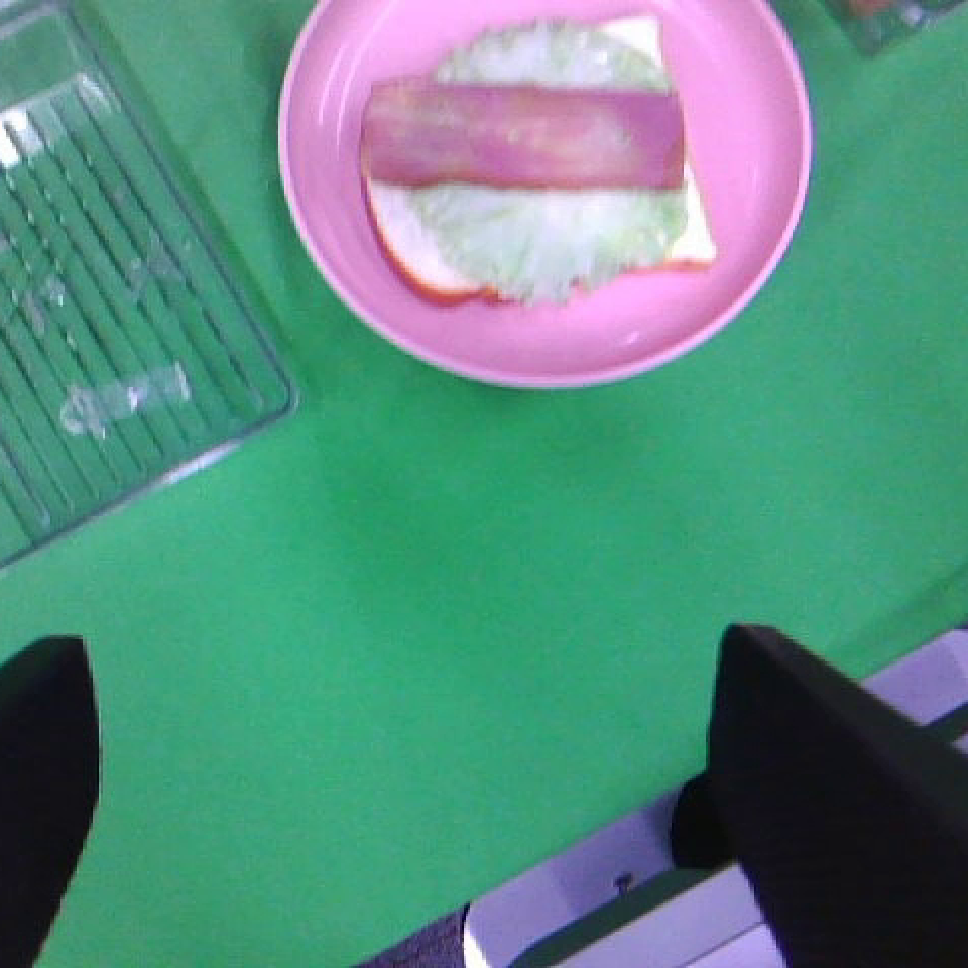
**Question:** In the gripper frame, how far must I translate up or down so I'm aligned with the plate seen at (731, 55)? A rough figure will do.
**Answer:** Up by 3 in.

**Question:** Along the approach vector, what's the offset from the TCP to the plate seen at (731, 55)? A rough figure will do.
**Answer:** Approx. 13 in.

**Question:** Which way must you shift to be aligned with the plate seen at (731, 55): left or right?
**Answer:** Right.

